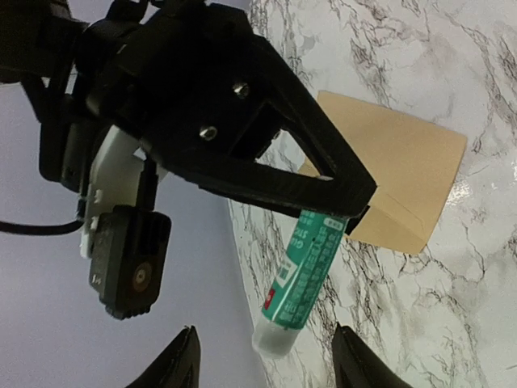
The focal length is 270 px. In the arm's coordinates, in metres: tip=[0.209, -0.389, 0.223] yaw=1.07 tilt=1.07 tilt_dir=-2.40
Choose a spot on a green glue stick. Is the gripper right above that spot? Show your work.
Green glue stick: at (318, 234)
Where the gripper would land: (281, 335)
Offset right in the picture ≈ 0.000 m
Offset up in the picture ≈ 0.039 m
Picture right, in the arm's axes = (cos(yaw), sin(yaw)) = (cos(1.07), sin(1.07)) = (0.480, 0.877)
Picture up, in the arm's axes = (-sin(yaw), cos(yaw)) = (-0.877, 0.480)
Move = offset right * picture right + offset up * picture up = 0.000 * (0.480, 0.877) + 0.039 * (-0.877, 0.480) = (-0.034, 0.019) m
Target = tip + move = (0.209, -0.389) + (-0.034, 0.019) = (0.175, -0.370) m
Distance to move = sqrt((-0.034)^2 + 0.019^2) = 0.039 m
Lined up (within 0.02 m)? 0.039 >= 0.02, so no
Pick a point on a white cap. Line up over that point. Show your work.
White cap: at (273, 339)
Where the gripper would land: (281, 335)
Offset right in the picture ≈ -0.003 m
Offset up in the picture ≈ -0.003 m
Picture right, in the arm's axes = (cos(yaw), sin(yaw)) = (cos(1.07), sin(1.07)) = (0.480, 0.877)
Picture up, in the arm's axes = (-sin(yaw), cos(yaw)) = (-0.877, 0.480)
Move = offset right * picture right + offset up * picture up = -0.003 * (0.480, 0.877) + (-0.003) * (-0.877, 0.480) = (0.001, -0.004) m
Target = tip + move = (0.209, -0.389) + (0.001, -0.004) = (0.210, -0.393) m
Distance to move = sqrt(0.001^2 + (-0.004)^2) = 0.004 m
Lined up to begin with (within 0.02 m)? 0.004 < 0.02, so yes
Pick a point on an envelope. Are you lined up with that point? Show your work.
Envelope: at (412, 155)
Where the gripper would land: (281, 335)
Offset right in the picture ≈ -0.071 m (as if seen from straight overhead; perspective puts the point's pixel right of the landing spot)
Offset up in the picture ≈ 0.072 m
Picture right, in the arm's axes = (cos(yaw), sin(yaw)) = (cos(1.07), sin(1.07)) = (0.480, 0.877)
Picture up, in the arm's axes = (-sin(yaw), cos(yaw)) = (-0.877, 0.480)
Move = offset right * picture right + offset up * picture up = -0.071 * (0.480, 0.877) + 0.072 * (-0.877, 0.480) = (-0.097, -0.028) m
Target = tip + move = (0.209, -0.389) + (-0.097, -0.028) = (0.112, -0.417) m
Distance to move = sqrt((-0.097)^2 + (-0.028)^2) = 0.101 m
Lined up (within 0.02 m)? 0.101 >= 0.02, so no
